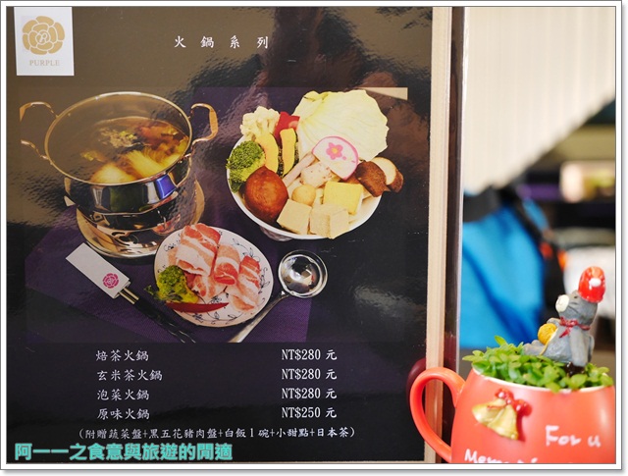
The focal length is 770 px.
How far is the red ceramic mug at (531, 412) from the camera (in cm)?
40.9
